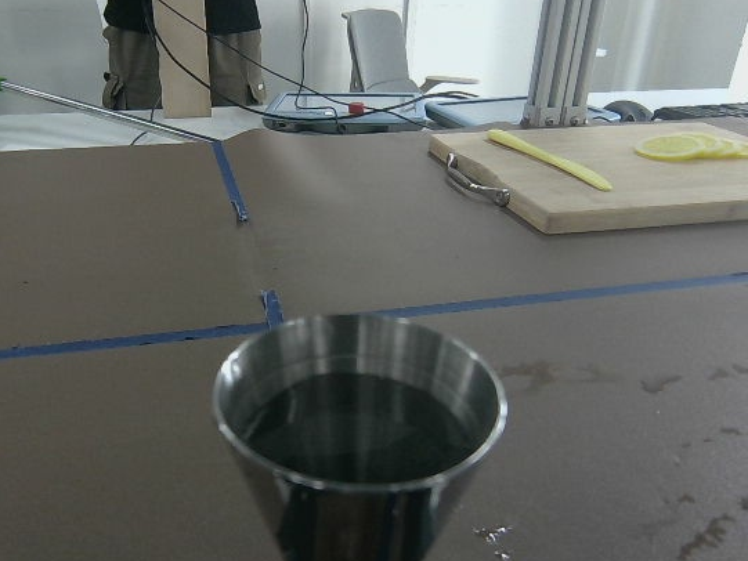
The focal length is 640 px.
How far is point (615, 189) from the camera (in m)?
0.508
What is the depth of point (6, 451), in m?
0.266
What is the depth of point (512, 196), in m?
0.510
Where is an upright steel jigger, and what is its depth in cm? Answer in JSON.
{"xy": [358, 460], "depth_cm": 13.7}
